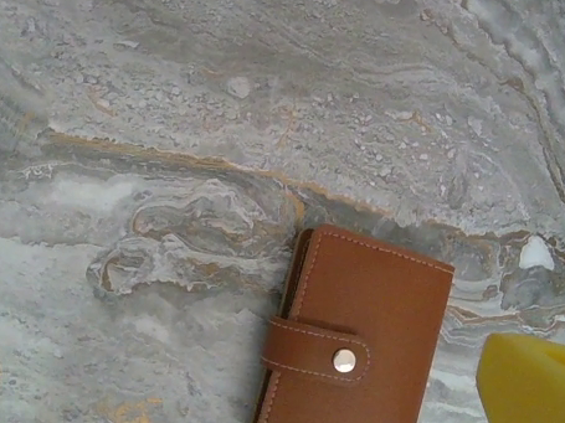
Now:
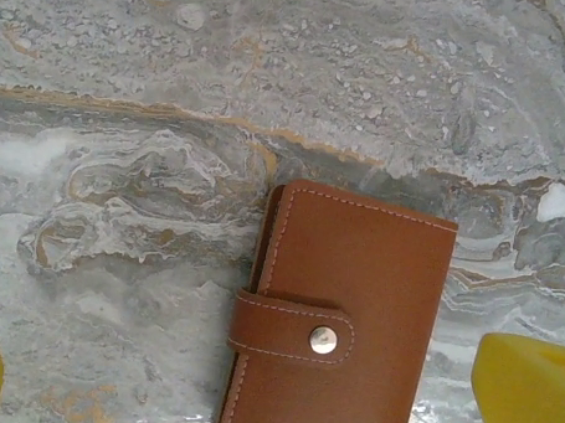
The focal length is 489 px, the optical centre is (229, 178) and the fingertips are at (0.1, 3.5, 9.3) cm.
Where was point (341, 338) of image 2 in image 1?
[359, 359]
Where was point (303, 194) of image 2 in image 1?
[329, 237]
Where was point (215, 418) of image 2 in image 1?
out of view
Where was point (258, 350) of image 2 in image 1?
[289, 368]
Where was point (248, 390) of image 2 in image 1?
[280, 403]
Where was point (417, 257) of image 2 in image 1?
[422, 293]
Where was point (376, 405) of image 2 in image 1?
[388, 418]
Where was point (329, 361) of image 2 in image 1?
[349, 379]
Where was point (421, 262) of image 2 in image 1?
[425, 298]
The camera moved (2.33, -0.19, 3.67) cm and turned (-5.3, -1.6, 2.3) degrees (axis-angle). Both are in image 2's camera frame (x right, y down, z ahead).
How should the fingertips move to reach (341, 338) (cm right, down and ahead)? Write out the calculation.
In image 1: (359, 359)
Lens distortion: small
Without the rotation = (359, 359) rotated by (5.3, 1.6, -2.3) degrees = (376, 305)
Disparity in x = 376 - 341 = 35 px
Pixels from centre = 376 - 229 = 147 px
Depth = (focal length * move right - pixels from centre * move ahead) / disparity = (489 * 2.33 - 147 * 3.67) / 35 = (1139.37 - 539.49) / 35 = 599.88 / 35 = 17.1 cm
Right of the camera = (x - centre x) * depth / focal length = (341 - 229) * 17.1 / 489 = 3.9 cm
Down from the camera = (y - centre y) * depth / focal length = (338 - 178) * 17.1 / 489 = 5.6 cm
Offset = (right, down, depth) - fingertips = (3.9, 5.6, 17.1) - (0.1, 3.5, 9.3) = (3.8, 2.1, 7.8) cm
Would closing now pinch that exact spot? no
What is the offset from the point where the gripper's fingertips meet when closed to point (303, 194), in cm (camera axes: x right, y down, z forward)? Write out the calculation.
In image 1: (329, 237)
Lens distortion: small
Without the rotation = (329, 237) rotated by (5.3, 1.6, -2.3) degrees = (344, 187)
Disparity in x = 344 - 303 = 41 px
Pixels from centre = 344 - 229 = 115 px
Depth = (focal length * move right - pixels from centre * move ahead) / disparity = (489 * 2.33 - 115 * 3.67) / 41 = (1139.37 - 422.05) / 41 = 717.32 / 41 = 17.5 cm
Right of the camera = (x - centre x) * depth / focal length = (303 - 229) * 17.5 / 489 = 2.6 cm
Down from the camera = (y - centre y) * depth / focal length = (194 - 178) * 17.5 / 489 = 0.6 cm
Offset = (right, down, depth) - fingertips = (2.6, 0.6, 17.5) - (0.1, 3.5, 9.3) = (2.5, -2.9, 8.2) cm
Would closing now pinch that exact spot? no
